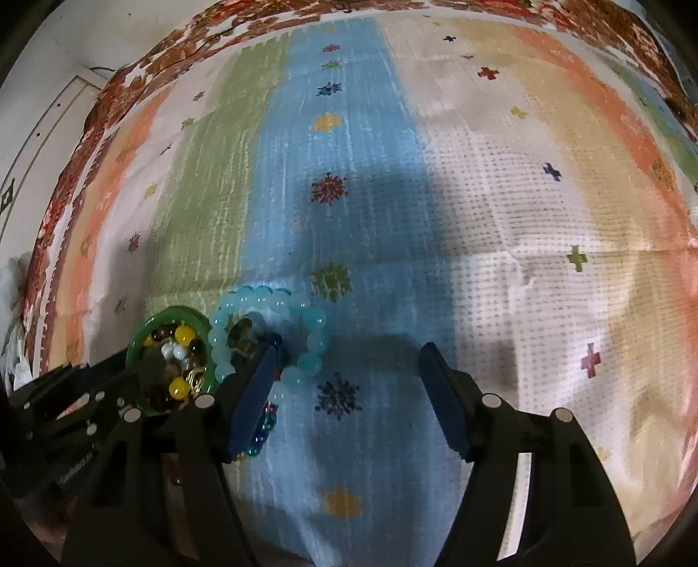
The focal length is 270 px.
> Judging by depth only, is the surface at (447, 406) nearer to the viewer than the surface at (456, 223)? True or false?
True
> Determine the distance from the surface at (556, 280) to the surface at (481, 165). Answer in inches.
About 3.1 inches
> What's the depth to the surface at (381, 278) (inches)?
About 5.2 inches
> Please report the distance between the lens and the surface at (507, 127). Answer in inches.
About 5.5 inches
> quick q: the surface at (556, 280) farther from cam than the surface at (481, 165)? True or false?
False
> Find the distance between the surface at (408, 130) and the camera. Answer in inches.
About 6.0 inches
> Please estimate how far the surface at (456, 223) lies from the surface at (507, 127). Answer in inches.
About 3.7 inches
